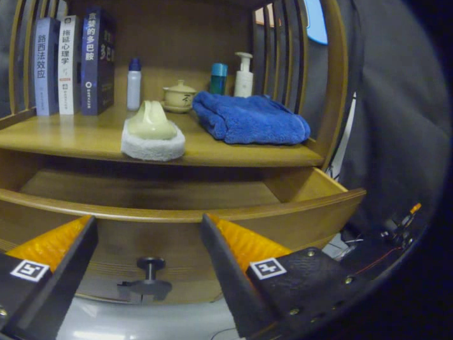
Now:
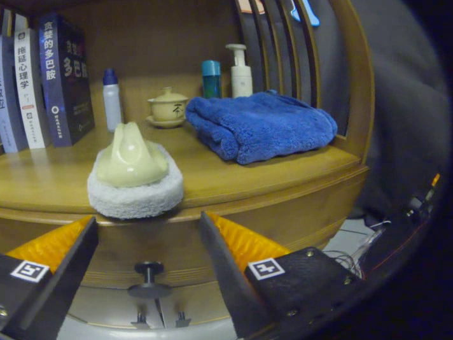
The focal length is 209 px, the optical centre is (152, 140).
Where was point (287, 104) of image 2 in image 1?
[274, 107]
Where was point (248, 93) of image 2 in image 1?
[247, 94]
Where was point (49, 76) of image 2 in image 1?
[88, 57]
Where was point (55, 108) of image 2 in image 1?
[88, 83]
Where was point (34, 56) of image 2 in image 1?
[77, 39]
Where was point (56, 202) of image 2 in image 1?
[94, 149]
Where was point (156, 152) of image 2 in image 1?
[170, 122]
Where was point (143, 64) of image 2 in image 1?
[164, 58]
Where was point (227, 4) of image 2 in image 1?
[245, 16]
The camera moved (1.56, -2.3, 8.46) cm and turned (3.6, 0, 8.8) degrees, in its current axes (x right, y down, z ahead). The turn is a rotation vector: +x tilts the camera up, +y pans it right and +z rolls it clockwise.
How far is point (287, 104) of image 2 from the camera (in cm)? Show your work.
Match in image 1: (274, 107)
Lens distortion: too large to triangulate
Depth by eye ≈ 25.8 cm
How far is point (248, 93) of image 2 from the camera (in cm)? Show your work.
Match in image 1: (247, 94)
Lens distortion: too large to triangulate
Depth by eye ≈ 37.5 cm
